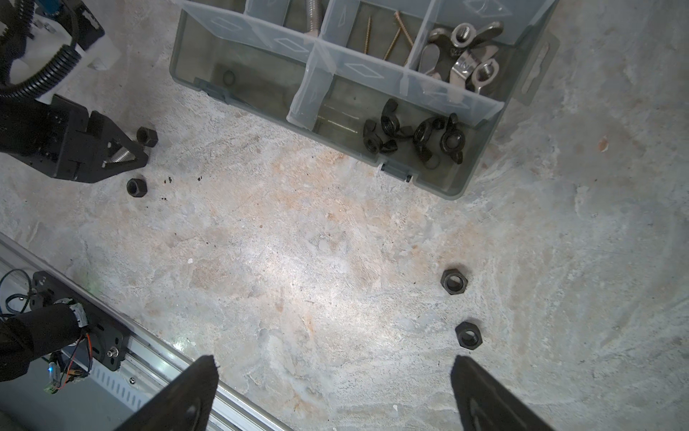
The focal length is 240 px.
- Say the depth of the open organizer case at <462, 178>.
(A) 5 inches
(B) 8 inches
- B
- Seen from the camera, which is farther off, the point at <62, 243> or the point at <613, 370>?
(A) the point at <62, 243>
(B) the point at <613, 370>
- A
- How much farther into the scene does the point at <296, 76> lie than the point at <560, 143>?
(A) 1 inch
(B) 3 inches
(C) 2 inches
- C
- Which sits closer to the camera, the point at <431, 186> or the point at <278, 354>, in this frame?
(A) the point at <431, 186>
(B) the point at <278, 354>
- A
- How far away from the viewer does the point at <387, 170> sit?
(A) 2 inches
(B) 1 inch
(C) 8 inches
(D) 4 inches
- C
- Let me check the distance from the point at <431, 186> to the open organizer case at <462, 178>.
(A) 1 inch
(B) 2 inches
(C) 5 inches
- A
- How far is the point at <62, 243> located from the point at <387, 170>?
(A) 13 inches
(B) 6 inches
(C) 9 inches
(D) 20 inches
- D
